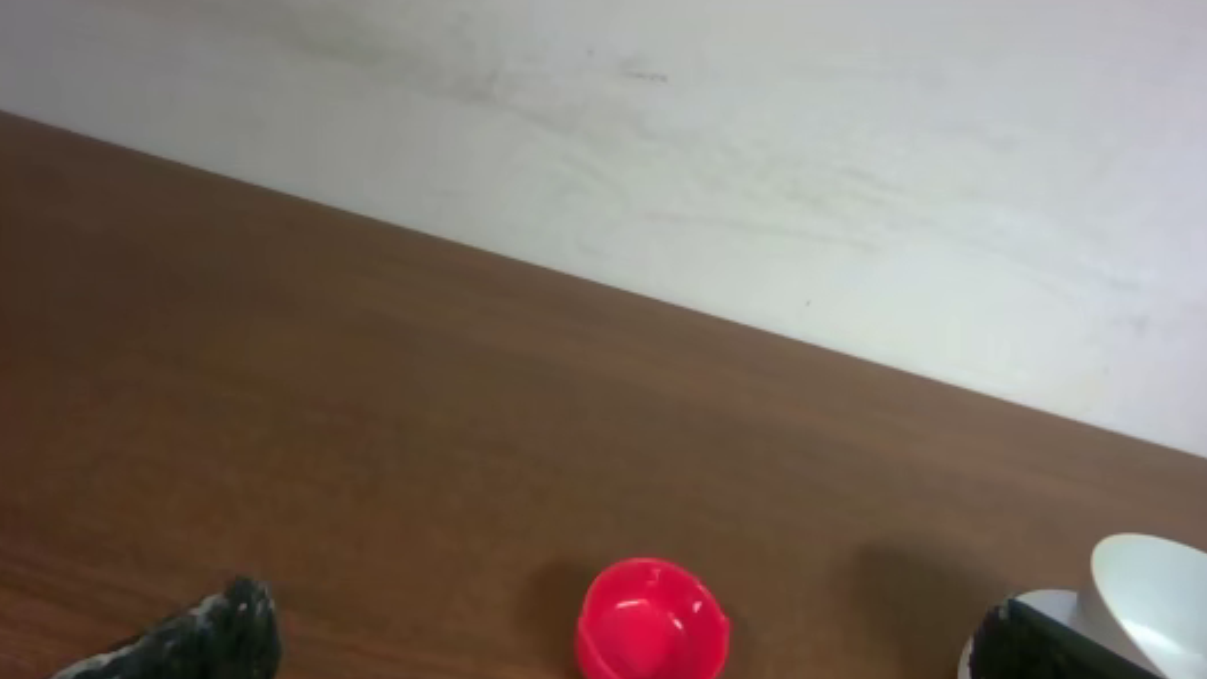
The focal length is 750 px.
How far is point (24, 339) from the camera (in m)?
0.372
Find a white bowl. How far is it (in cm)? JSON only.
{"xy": [1173, 609], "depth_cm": 33.4}
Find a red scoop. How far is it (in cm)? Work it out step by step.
Pixel: (650, 625)
Opposite edges: (578, 661), (714, 676)
Size in pixels = √((714 - 578)² + (676 - 661)²) = 137 px
Physical size ≈ 5.3 cm
Depth = focal length × physical size / size in pixels = 750 × 5.3 / 137 = 29.0 cm
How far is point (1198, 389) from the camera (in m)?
0.630
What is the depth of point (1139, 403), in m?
0.642
